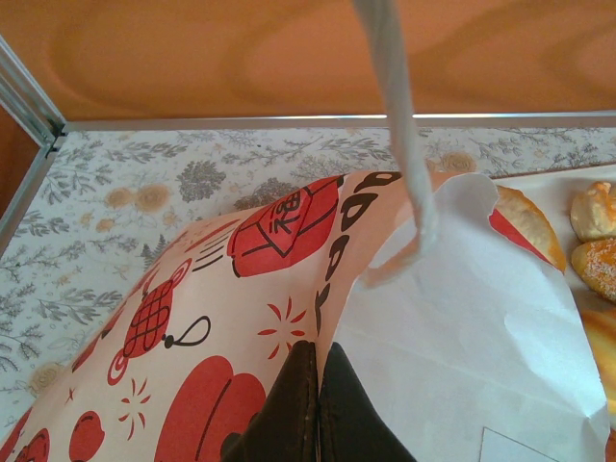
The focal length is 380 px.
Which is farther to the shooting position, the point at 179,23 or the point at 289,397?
the point at 179,23

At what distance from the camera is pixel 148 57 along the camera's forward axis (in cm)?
45.6

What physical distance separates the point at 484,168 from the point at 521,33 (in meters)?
0.153

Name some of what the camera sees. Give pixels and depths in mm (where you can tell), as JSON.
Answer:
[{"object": "back wall", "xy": [242, 58], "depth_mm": 452}, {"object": "paper bag", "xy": [242, 290]}]

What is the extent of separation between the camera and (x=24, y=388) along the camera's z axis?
32.9 cm

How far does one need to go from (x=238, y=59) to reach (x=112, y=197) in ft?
0.734

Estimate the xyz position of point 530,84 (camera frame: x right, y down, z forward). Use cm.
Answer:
(27.5, -18.1, 46.1)

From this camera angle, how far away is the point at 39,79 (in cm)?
49.1

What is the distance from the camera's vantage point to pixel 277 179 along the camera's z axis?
0.438 m

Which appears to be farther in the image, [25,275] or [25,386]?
[25,275]

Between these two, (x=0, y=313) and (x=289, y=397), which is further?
(x=0, y=313)

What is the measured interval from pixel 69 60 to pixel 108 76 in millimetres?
45

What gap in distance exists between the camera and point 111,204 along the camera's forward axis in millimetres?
433

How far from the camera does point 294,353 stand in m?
0.082

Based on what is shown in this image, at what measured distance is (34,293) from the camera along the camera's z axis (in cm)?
37.8

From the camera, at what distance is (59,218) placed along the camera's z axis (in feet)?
1.401

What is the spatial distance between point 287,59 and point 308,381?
1.467 ft

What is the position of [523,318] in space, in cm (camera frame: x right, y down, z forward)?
(9.1, 3.7, 15.8)
